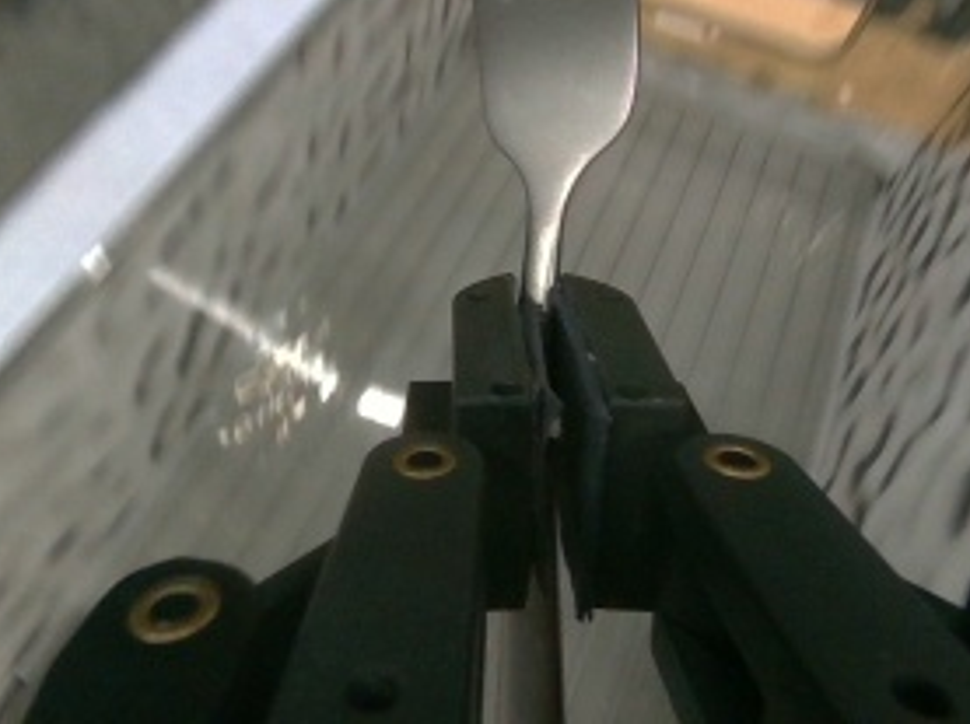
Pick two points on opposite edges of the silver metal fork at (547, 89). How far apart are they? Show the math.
Actual span ≈ 2.1 cm
Edges: (483, 98), (636, 78)
Apparent span = √((636 − 483)² + (98 − 78)²) = 154 px
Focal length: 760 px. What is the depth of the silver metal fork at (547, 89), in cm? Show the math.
Distance = focal length × actual span ÷ apparent span = 760 × 2.1 ÷ 154 = 10.4 cm
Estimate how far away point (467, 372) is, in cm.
8.2
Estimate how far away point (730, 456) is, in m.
0.070
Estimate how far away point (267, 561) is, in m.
0.181
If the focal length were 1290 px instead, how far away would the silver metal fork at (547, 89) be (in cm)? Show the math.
Distance = focal length × actual span ÷ apparent span = 1290 × 2.1 ÷ 154 = 17.6 cm
